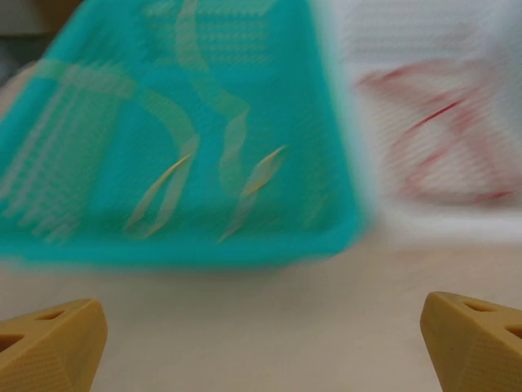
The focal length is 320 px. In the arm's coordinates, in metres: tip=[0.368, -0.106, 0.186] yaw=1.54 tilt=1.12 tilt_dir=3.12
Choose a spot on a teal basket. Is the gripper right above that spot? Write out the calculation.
Teal basket: at (173, 134)
Going straight down, the gripper lands at: (260, 386)
Error right in the image ≈ -0.106 m
Error up in the image ≈ 0.258 m
Image right, in the arm's axes = (cos(yaw), sin(yaw)) = (cos(1.54), sin(1.54)) = (0.031, 1.000)
Image up, in the arm's axes = (-sin(yaw), cos(yaw)) = (-1.000, 0.031)
Move = error right × image right + error up × image up = -0.106 × (0.031, 1.000) + 0.258 × (-1.000, 0.031) = (-0.261, -0.098) m
Target = tip + move = (0.368, -0.106) + (-0.261, -0.098) = (0.107, -0.204) m
Distance to move = √((-0.261)² + (-0.098)²) = 0.279 m
Lined up (within 0.02 m)? 0.279 ≥ 0.02, so no
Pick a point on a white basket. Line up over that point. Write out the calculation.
White basket: at (385, 34)
Going straight down, the gripper lands at: (260, 386)
Error right in the image ≈ 0.160 m
Error up in the image ≈ 0.387 m
Image right, in the arm's axes = (cos(yaw), sin(yaw)) = (cos(1.54), sin(1.54)) = (0.031, 1.000)
Image up, in the arm's axes = (-sin(yaw), cos(yaw)) = (-1.000, 0.031)
Move = error right × image right + error up × image up = 0.160 × (0.031, 1.000) + 0.387 × (-1.000, 0.031) = (-0.382, 0.172) m
Target = tip + move = (0.368, -0.106) + (-0.382, 0.172) = (-0.014, 0.066) m
Distance to move = √((-0.382)² + 0.172²) = 0.419 m
Already lined up (within 0.02 m)? 0.419 ≥ 0.02, so no
